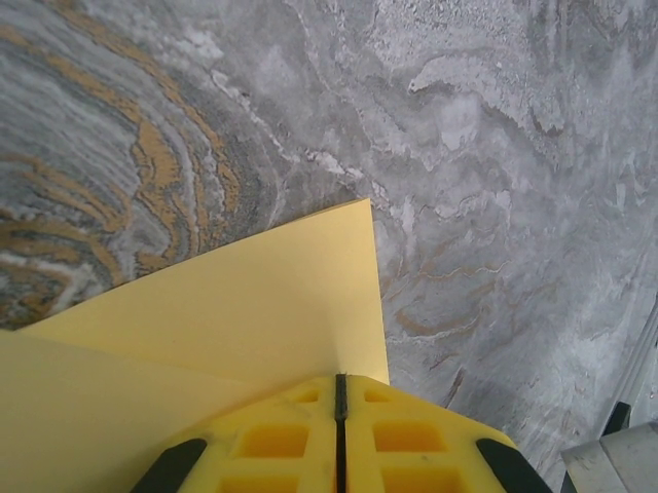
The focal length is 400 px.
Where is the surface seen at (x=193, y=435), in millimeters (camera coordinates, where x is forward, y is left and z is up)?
(65, 23, -31)

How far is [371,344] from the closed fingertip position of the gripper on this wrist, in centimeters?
1.7

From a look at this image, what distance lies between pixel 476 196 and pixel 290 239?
81 millimetres

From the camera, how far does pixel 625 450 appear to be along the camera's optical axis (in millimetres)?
85

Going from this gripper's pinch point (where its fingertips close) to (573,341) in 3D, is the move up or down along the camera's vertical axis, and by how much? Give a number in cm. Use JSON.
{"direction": "down", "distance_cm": 2.4}

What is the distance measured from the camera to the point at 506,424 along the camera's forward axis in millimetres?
186

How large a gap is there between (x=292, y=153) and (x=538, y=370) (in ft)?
0.625

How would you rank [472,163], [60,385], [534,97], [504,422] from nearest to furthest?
[60,385]
[472,163]
[534,97]
[504,422]

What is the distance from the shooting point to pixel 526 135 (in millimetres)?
158

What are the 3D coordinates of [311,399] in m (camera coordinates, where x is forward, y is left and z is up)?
(0.079, 0.005, -0.030)

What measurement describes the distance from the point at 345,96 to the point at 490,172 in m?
0.074

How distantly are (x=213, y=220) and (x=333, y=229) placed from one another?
27 millimetres

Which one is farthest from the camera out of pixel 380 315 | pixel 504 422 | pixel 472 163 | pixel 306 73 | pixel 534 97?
pixel 504 422

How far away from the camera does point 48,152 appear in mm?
52

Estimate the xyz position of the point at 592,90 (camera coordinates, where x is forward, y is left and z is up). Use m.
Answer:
(0.210, -0.136, 0.082)

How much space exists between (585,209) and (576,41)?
0.302ft

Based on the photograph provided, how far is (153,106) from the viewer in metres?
0.061

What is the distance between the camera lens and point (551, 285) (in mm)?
204

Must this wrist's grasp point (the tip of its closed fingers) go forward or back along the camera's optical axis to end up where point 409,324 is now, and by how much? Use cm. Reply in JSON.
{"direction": "forward", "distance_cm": 2.4}

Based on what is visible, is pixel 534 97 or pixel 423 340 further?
pixel 534 97

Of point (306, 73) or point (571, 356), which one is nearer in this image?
point (306, 73)

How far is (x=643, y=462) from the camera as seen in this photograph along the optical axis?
8.3 cm

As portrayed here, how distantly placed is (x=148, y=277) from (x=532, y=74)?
0.156 metres

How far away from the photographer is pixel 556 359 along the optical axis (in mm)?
230

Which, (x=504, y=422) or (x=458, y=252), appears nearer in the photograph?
(x=458, y=252)

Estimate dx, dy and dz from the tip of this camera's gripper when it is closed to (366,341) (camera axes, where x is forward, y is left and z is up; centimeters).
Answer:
(0.9, -0.7, 1.1)

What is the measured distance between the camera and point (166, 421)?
0.066 meters
